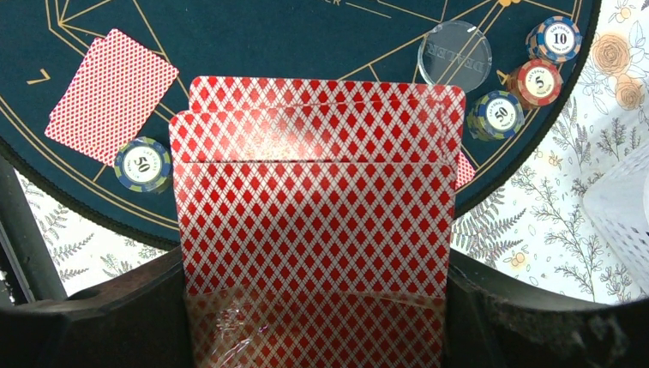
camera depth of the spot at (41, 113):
28 centimetres.
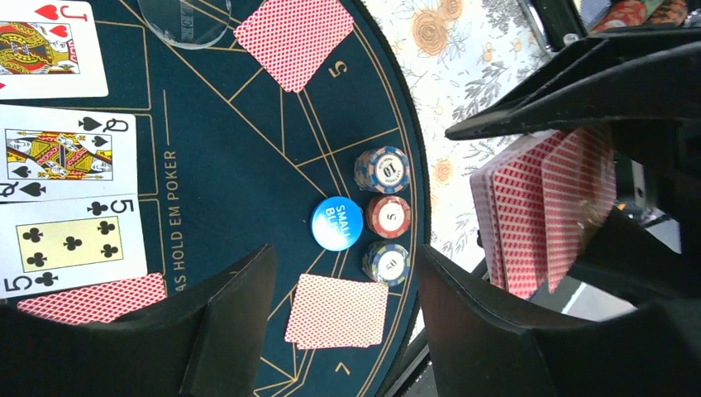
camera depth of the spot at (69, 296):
25 centimetres.
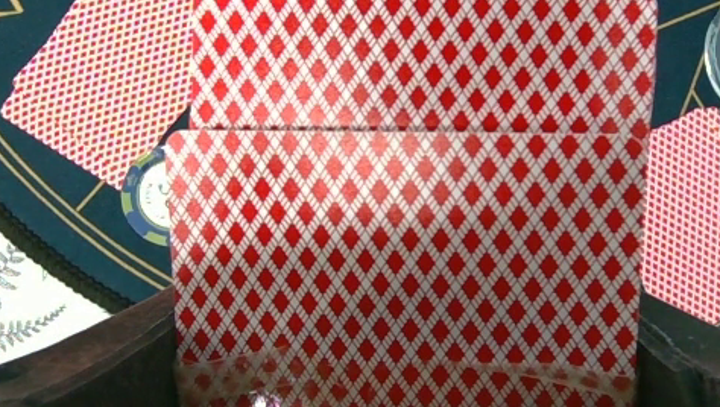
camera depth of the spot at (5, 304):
29 centimetres.
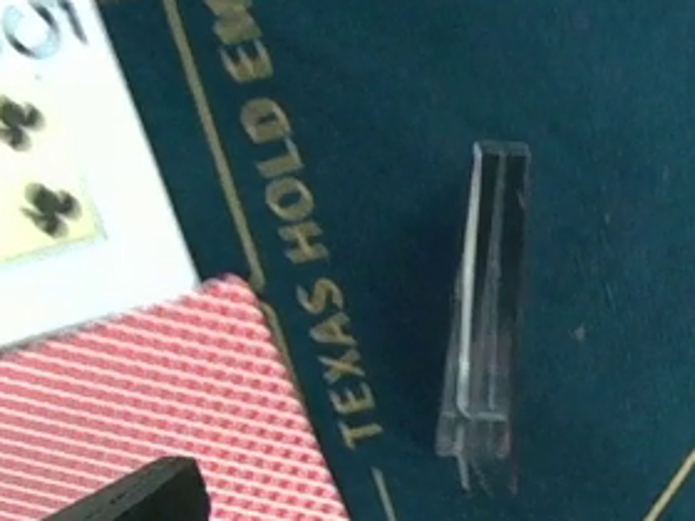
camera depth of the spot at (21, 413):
23 centimetres.
